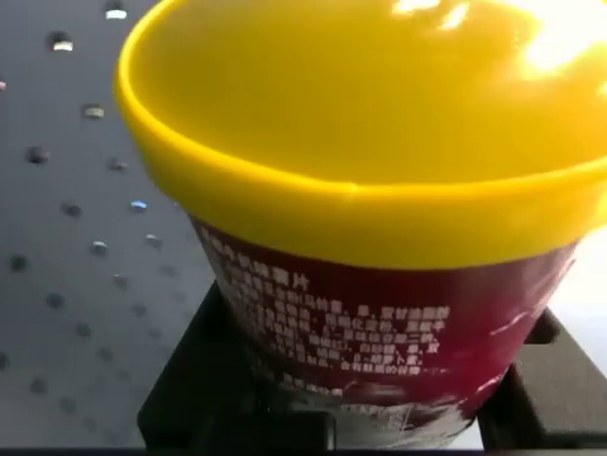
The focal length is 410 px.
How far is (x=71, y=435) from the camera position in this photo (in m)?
0.206

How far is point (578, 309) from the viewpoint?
10.84 inches

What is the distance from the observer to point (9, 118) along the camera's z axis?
13.4 cm

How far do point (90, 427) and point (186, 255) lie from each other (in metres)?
0.100

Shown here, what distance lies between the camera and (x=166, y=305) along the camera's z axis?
0.247 meters

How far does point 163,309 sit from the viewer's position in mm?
245

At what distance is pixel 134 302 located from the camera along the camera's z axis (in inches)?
8.71

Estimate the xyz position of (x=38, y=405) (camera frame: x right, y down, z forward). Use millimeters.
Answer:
(-113, 76, 185)

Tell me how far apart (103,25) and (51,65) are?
3.3cm

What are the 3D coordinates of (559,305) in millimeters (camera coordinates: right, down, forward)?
(180, 55, 279)

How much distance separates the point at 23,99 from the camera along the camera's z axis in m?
0.137

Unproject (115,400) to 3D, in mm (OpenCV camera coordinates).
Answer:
(-99, 92, 226)

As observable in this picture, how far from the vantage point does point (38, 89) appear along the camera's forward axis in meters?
0.142

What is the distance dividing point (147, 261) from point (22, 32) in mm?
118

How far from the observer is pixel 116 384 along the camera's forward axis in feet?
0.735

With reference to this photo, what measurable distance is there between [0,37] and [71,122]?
0.030 metres
